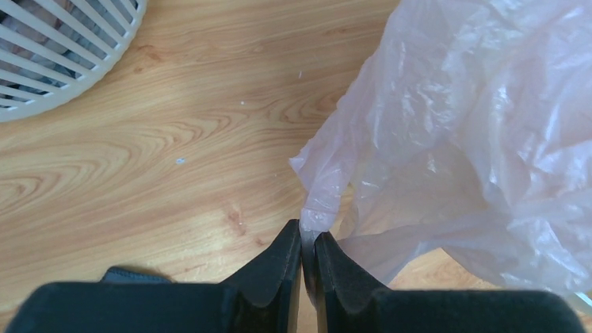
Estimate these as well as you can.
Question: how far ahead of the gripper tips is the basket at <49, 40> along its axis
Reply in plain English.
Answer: The approach-axis offset between the TCP and the basket at <49, 40> is 4.6 in.

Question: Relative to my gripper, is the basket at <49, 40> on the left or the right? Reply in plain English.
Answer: With respect to the fingers, the basket at <49, 40> is located on the left.

